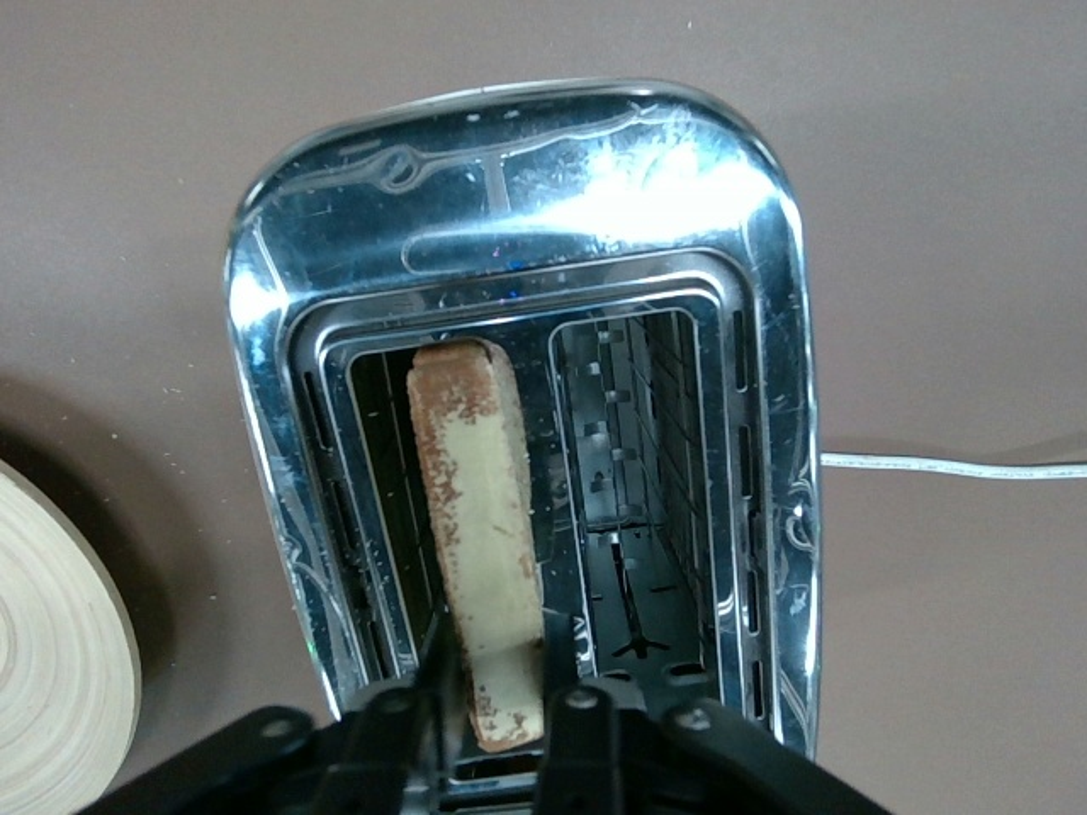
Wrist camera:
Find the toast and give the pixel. column 478, row 511
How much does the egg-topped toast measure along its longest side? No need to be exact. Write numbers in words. no egg-topped toast in this image
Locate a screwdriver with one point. no screwdriver in this image
